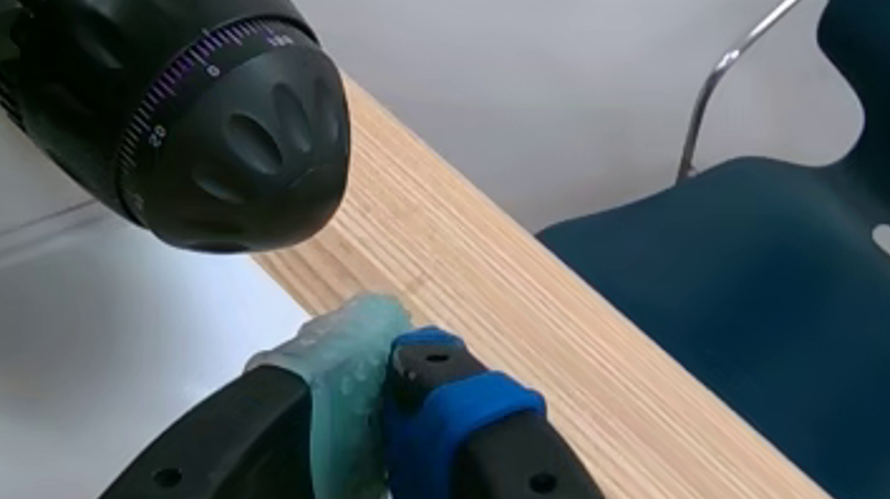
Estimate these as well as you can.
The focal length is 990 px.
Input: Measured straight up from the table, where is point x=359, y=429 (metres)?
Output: about 0.152 meters
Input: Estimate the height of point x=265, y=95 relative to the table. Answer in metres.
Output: about 0.141 meters
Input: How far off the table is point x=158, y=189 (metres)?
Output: about 0.123 meters
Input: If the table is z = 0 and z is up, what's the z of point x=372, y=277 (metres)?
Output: about 0.000 meters
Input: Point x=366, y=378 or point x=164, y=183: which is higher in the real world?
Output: point x=366, y=378
